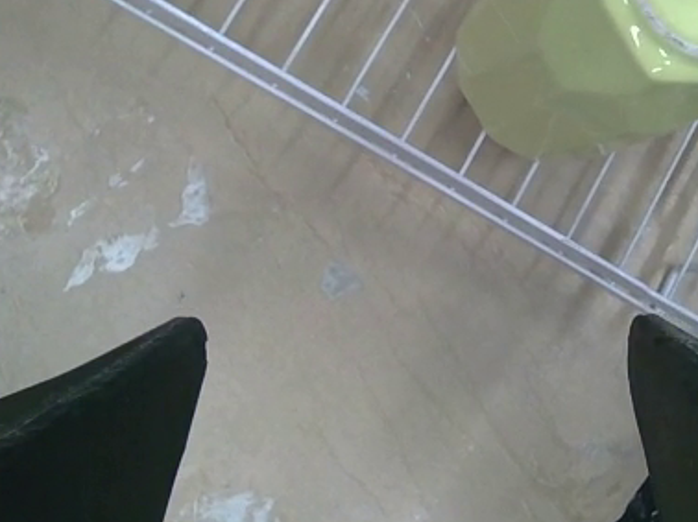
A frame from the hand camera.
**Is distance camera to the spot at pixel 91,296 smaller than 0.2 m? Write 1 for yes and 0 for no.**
0

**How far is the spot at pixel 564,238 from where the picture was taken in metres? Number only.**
0.330

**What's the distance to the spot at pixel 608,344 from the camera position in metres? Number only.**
0.338

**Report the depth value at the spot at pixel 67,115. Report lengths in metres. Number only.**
0.315

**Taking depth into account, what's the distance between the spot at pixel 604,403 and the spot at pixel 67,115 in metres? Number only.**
0.274

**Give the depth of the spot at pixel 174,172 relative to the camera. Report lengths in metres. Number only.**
0.319

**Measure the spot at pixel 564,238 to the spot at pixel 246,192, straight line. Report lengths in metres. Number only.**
0.147

